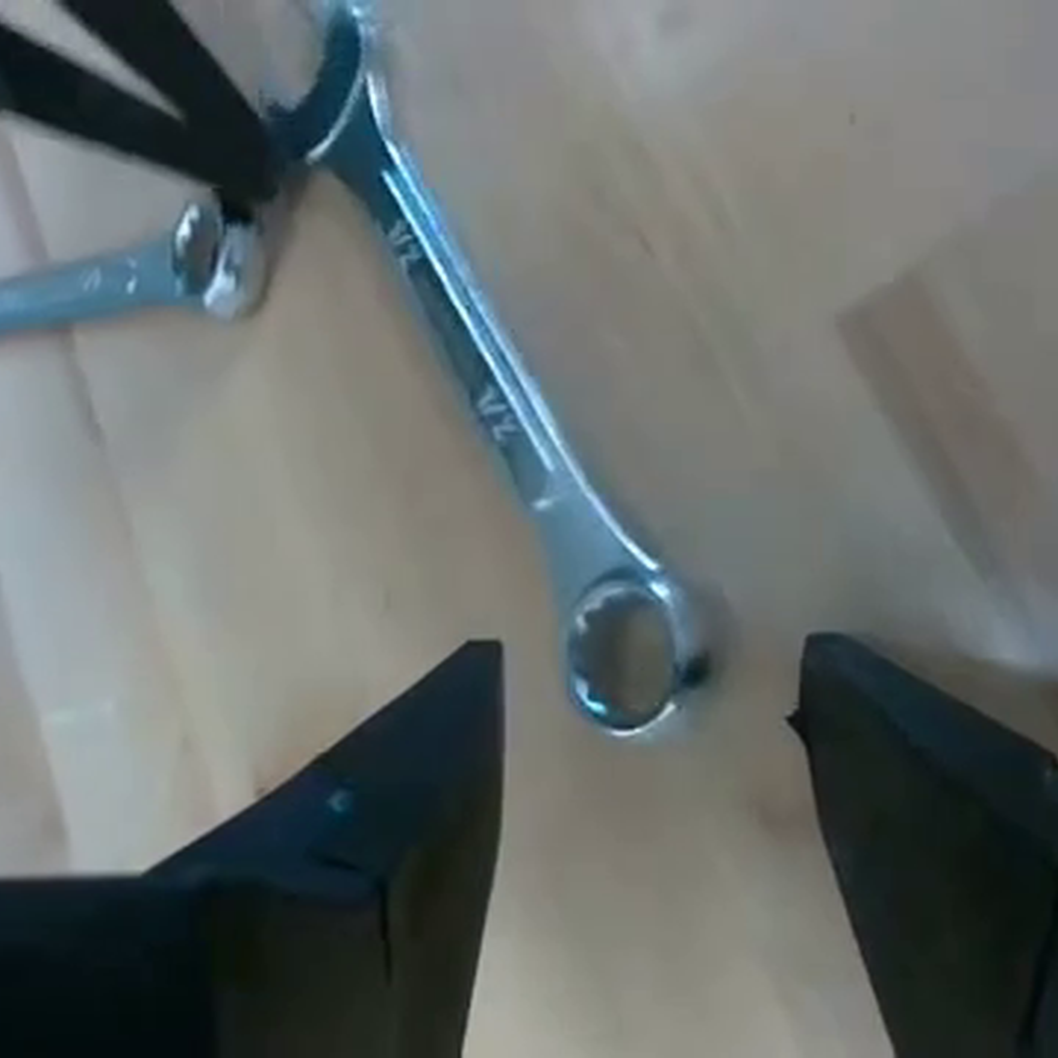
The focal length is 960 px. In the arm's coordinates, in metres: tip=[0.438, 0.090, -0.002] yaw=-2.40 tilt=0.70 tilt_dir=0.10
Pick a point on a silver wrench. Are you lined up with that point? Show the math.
Silver wrench: at (633, 630)
Where the gripper would land if lowered vertically: (724, 678)
Gap right in the picture ≈ -0.012 m
Gap up in the picture ≈ 0.005 m
Picture right, in the arm's axes = (cos(yaw), sin(yaw)) = (cos(-2.40), sin(-2.40)) = (-0.737, -0.675)
Picture up, in the arm's axes = (-sin(yaw), cos(yaw)) = (0.675, -0.737)
Move = gap right × picture right + gap up × picture up = -0.012 × (-0.737, -0.675) + 0.005 × (0.675, -0.737) = (0.012, 0.004) m
Target = tip + move = (0.438, 0.090) + (0.012, 0.004) = (0.450, 0.094) m
Length of the move = √(0.012² + 0.004²) = 0.013 m
Lined up (within 0.02 m)? 0.013 < 0.02, so yes
